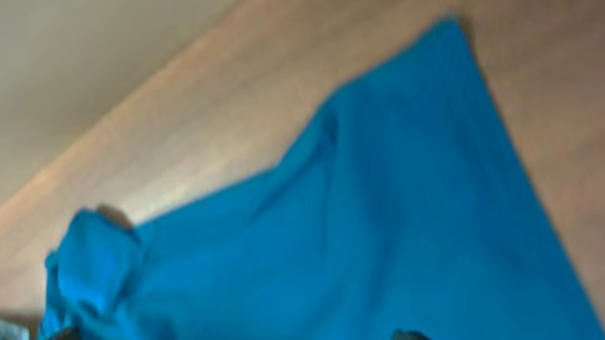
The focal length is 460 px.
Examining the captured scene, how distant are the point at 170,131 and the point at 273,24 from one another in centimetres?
18.9

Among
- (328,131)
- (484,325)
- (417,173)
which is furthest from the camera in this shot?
(328,131)

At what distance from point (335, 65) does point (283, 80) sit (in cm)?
6.3

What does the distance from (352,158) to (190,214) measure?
0.715 ft

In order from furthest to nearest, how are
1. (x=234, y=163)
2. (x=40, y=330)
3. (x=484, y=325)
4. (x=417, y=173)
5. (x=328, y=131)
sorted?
(x=40, y=330), (x=234, y=163), (x=328, y=131), (x=417, y=173), (x=484, y=325)

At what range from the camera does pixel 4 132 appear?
0.588 metres

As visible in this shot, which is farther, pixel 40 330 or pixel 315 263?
pixel 40 330

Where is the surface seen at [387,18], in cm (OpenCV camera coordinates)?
(8.4, -15.2, 47.7)

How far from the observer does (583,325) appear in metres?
0.379

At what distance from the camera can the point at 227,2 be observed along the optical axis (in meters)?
0.558

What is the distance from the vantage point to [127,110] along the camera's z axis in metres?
0.628

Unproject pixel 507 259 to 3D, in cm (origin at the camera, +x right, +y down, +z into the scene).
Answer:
(17.1, 7.6, 40.6)

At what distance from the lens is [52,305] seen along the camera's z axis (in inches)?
25.40

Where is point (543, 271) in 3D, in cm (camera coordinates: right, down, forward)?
(19.5, 8.4, 39.4)

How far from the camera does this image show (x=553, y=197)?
0.398 m

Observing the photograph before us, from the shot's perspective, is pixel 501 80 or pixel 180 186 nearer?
pixel 501 80

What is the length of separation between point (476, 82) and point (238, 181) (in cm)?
26.8

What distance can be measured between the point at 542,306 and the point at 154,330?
0.430 meters

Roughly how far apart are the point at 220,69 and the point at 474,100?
294 millimetres

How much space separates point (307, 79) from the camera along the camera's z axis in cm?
50.9

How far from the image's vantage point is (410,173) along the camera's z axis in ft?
1.467

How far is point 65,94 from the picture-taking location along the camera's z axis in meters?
0.576
